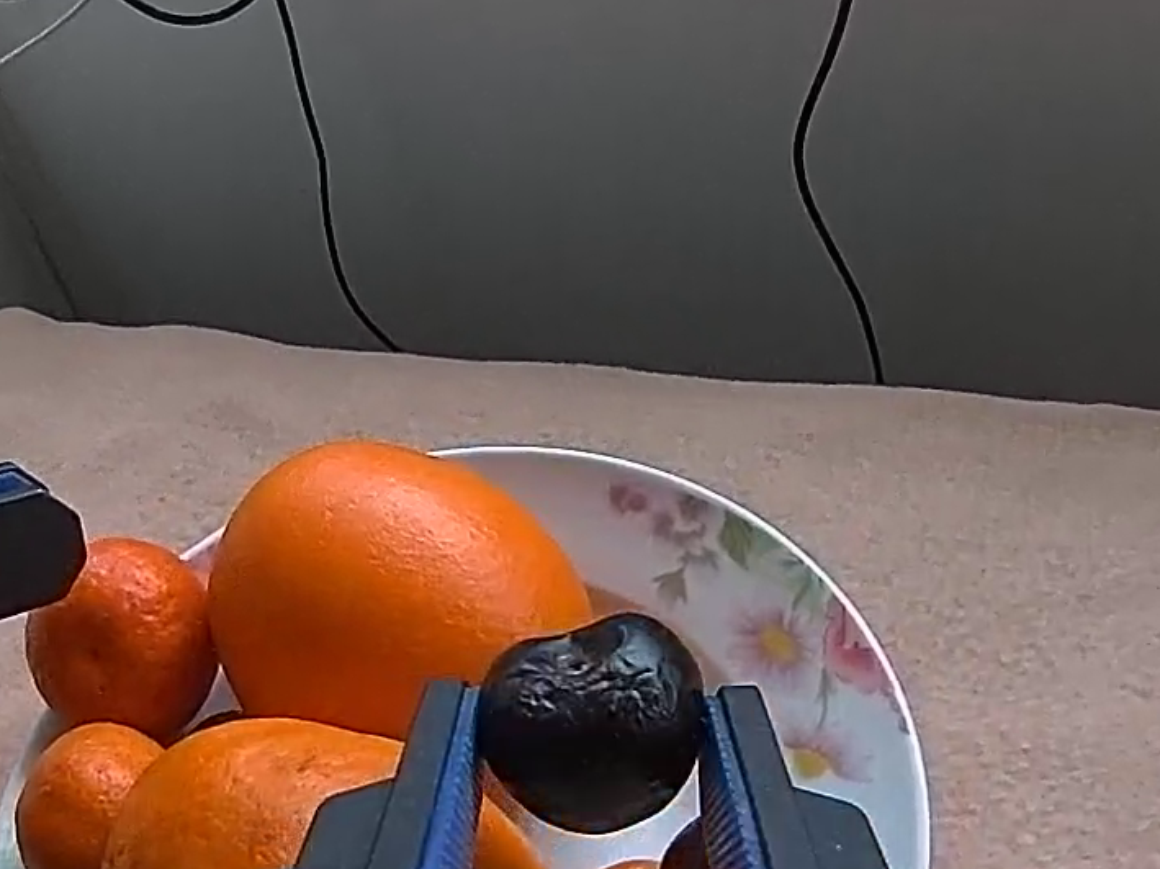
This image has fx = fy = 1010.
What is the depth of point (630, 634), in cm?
12.0
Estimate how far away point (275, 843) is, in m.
0.119
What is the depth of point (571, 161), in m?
0.402
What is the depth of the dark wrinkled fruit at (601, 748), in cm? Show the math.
Actual span ~ 2.4 cm
Edge pixels: (566, 636), (625, 826)
Span in pixels = sqrt((625 - 566)**2 + (826 - 636)**2) = 199 px
Depth = focal length * actual span / span in pixels = 1010 * 2.4 / 199 = 12.2 cm
